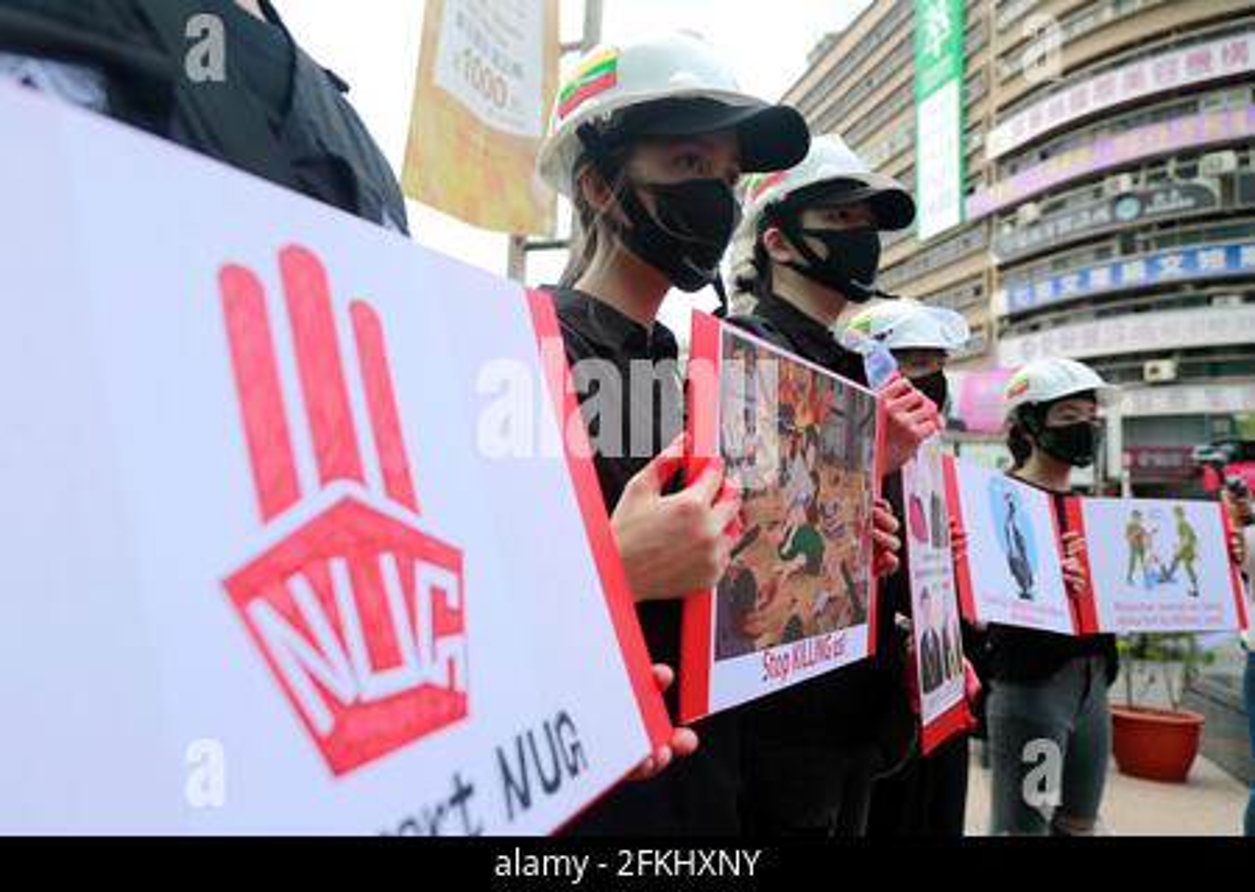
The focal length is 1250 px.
What's the camera depth reading for the black cap at pixel (712, 115)? Report lengths in cm. Just the number.
140
Tell me which of the spot at pixel (216, 430) and the spot at pixel (653, 107) is more distant from the lens.
spot at pixel (653, 107)
Of the two, the spot at pixel (15, 564) and the black face mask at pixel (681, 229), which is closest to the camera?
spot at pixel (15, 564)
Is the spot at pixel (196, 667) nearer the camera than the person wearing black shirt at pixel (626, 369) is?
yes
How far apart, point to point, are the black cap at pixel (712, 115) and the spot at pixel (15, 564)? Report lengths in cm. Just the number.
94
